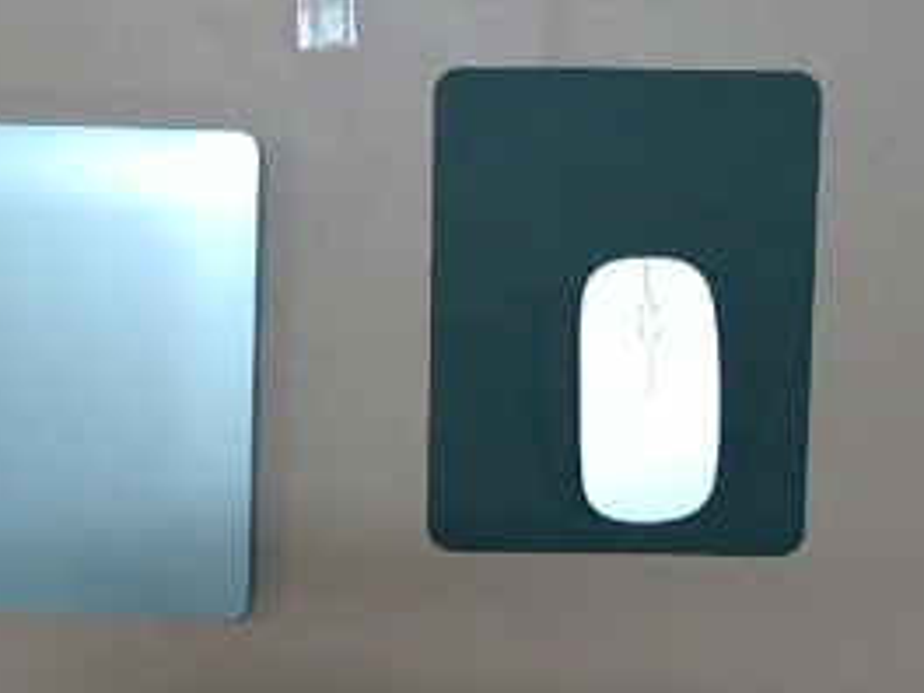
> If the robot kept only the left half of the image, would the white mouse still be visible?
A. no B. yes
A
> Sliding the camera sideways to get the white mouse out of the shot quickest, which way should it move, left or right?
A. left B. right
A
